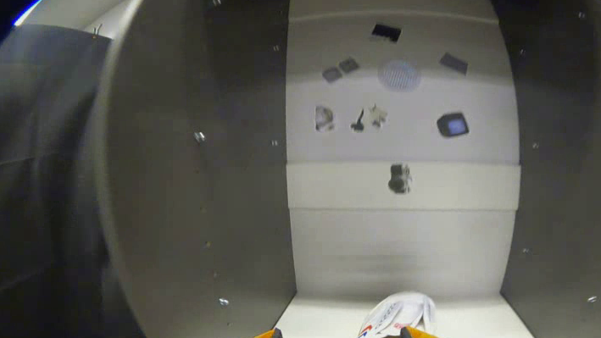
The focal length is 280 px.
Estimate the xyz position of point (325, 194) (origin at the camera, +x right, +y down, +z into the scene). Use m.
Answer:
(0.035, 0.042, 0.401)

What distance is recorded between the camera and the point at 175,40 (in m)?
0.18

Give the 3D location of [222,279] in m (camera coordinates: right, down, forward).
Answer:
(-0.076, 0.112, 0.231)

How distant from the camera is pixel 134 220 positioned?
0.484ft

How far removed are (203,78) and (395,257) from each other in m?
0.36

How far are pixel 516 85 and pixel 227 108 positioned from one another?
39.7 cm

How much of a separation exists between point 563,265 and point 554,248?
3.0cm

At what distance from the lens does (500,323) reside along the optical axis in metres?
0.24

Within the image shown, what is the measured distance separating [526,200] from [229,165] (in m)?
0.38

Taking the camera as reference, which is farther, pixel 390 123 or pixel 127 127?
pixel 390 123

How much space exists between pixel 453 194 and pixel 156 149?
0.36 metres

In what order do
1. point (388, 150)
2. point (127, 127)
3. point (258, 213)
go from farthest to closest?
point (388, 150), point (258, 213), point (127, 127)

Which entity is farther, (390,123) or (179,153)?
(390,123)

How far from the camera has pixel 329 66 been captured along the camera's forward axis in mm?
404

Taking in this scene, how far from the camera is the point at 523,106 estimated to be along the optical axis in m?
0.30

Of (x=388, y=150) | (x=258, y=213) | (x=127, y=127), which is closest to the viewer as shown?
(x=127, y=127)

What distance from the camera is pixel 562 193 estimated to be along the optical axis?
0.659 feet

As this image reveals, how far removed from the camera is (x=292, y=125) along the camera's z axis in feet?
1.36

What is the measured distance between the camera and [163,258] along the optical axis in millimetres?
166

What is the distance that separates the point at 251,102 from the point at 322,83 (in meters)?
0.14

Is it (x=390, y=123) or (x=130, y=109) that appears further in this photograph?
(x=390, y=123)

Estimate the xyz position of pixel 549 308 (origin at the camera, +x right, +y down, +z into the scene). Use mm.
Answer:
(276, 165, 175)

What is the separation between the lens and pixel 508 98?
0.32 m
